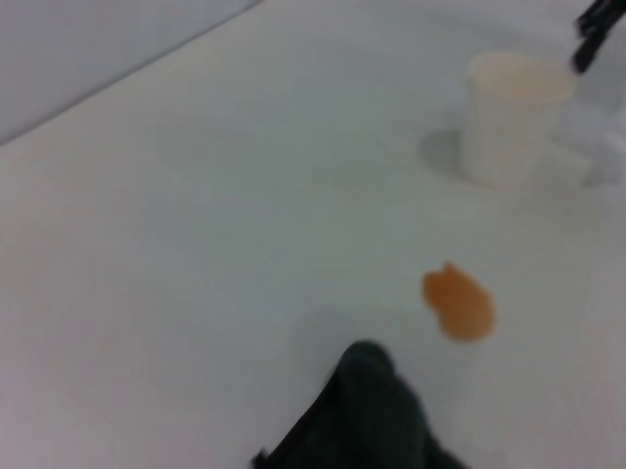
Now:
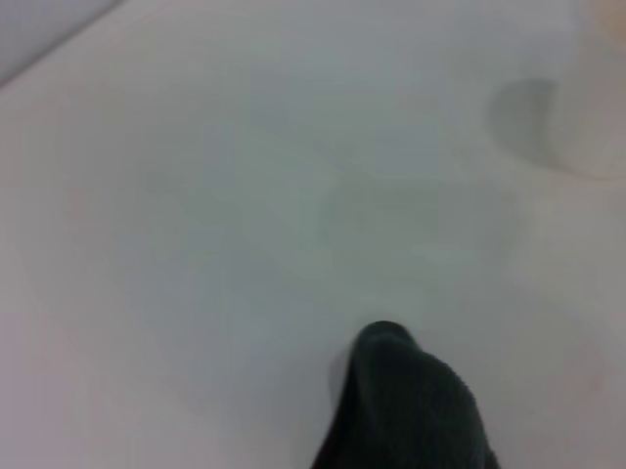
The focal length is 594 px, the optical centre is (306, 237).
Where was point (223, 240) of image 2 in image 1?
[253, 201]
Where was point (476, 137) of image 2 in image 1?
[430, 154]
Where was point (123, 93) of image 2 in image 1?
[185, 112]
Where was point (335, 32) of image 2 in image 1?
[335, 86]
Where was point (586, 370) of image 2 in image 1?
[491, 286]
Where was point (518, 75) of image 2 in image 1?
[462, 120]
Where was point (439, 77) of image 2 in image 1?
[406, 118]
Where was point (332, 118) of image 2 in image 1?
[330, 137]
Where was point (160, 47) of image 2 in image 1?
[211, 87]
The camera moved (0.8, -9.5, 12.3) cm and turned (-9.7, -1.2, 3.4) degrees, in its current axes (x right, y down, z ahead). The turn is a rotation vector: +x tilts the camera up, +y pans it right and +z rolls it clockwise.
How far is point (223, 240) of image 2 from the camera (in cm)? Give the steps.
Same point in image 1: (253, 201)
Lens distortion: small
Without the rotation = (253, 201) rotated by (9.7, 1.2, -3.4) degrees = (259, 101)
Shift in y = 101 - 240 = -139 px
Pixels from centre = 101 - 237 = -136 px
Depth = (focal length * move down - pixels from centre * move ahead) / shift = (594 * (-9.5) - (-136) * 12.3) / (-139) = (-5643 - (-1672.8)) / (-139) = -3970.2 / (-139) = 28.6 cm
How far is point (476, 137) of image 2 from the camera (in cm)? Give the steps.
Same point in image 1: (430, 154)
Lens distortion: small
Without the rotation = (430, 154) rotated by (9.7, 1.2, -3.4) degrees = (440, 39)
Shift in y = 39 - 137 = -98 px
Pixels from centre = 39 - 237 = -198 px
Depth = (focal length * move down - pixels from centre * move ahead) / shift = (594 * (-9.5) - (-198) * 12.3) / (-98) = (-5643 - (-2435.4)) / (-98) = -3207.6 / (-98) = 32.7 cm
